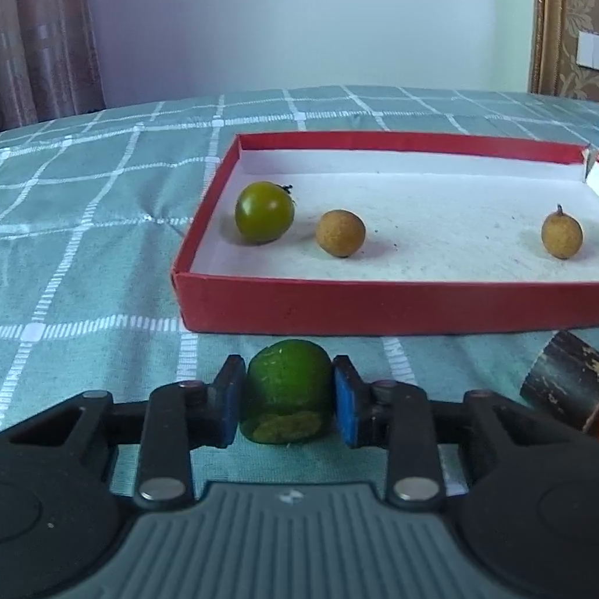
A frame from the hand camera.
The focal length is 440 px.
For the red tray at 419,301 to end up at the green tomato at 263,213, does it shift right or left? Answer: left
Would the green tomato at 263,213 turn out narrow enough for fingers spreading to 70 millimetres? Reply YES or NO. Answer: YES
